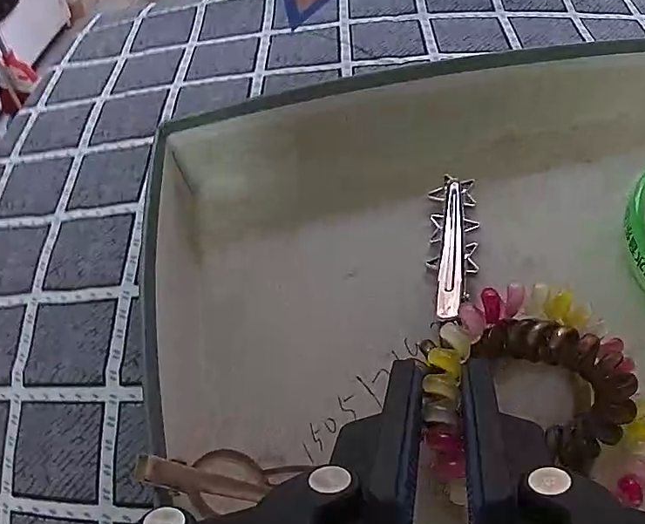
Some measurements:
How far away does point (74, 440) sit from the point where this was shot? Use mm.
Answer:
157 mm from the camera.
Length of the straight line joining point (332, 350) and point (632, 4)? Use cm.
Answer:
Straight line: 27.4 cm.
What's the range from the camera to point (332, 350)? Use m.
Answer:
0.160 m or so.
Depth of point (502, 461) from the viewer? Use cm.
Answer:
It's roughly 8.1 cm from the lens.
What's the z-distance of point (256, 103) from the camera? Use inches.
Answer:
I'd say 7.4 in.
